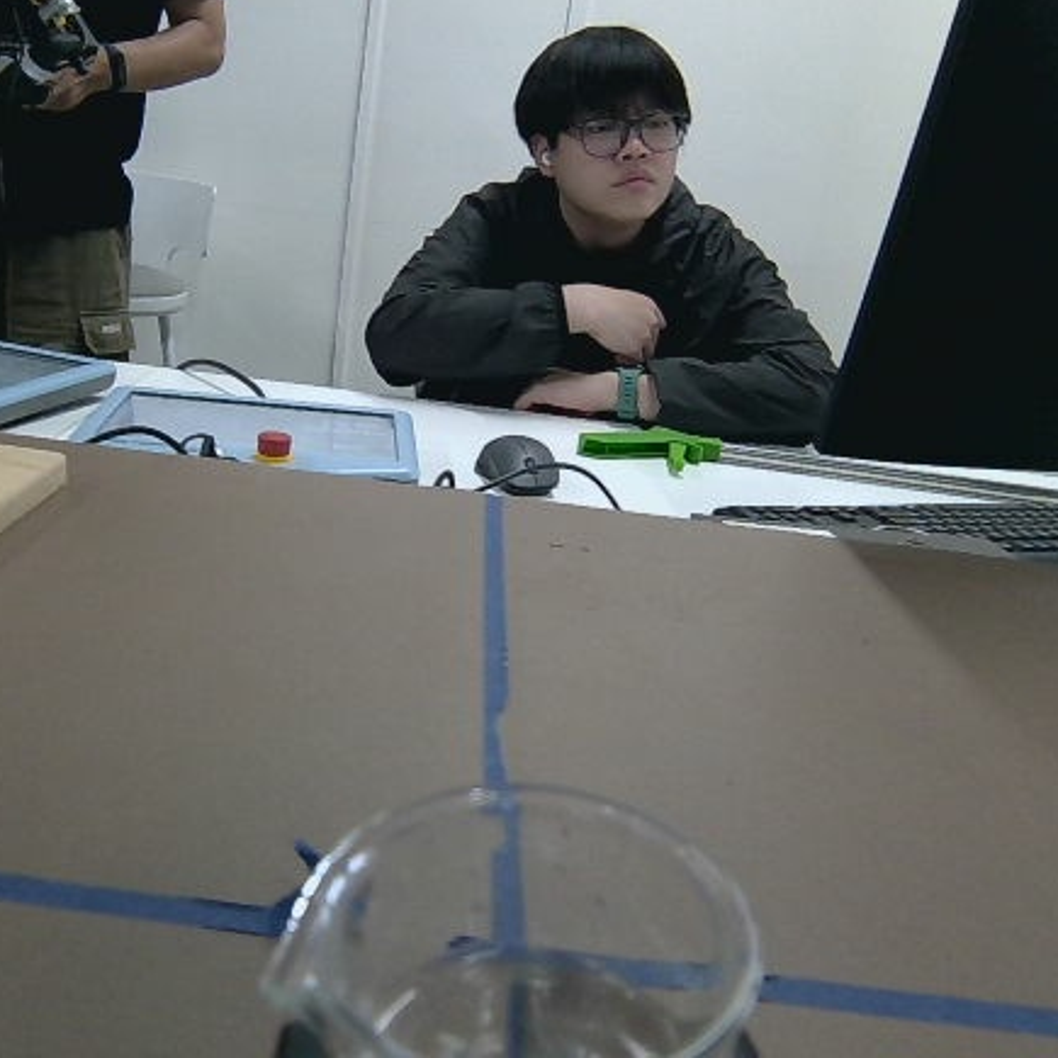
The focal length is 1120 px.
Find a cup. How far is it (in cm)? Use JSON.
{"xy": [538, 923], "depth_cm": 18.4}
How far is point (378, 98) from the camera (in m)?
2.45
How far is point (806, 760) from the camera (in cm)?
41.3
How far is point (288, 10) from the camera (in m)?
2.42
